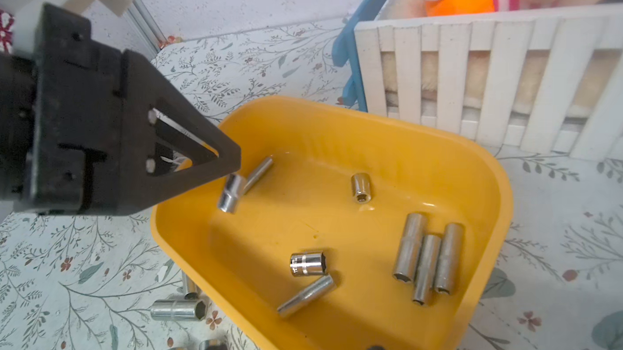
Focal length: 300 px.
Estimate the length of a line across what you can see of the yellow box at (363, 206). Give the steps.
Actual size: about 16.7 cm
Edges: (256, 343), (426, 128)
Apparent size = sqrt((426 - 256)^2 + (343 - 128)^2) = 274 px
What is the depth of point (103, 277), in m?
0.33
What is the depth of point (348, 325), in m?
0.21
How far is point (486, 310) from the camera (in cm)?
18.9
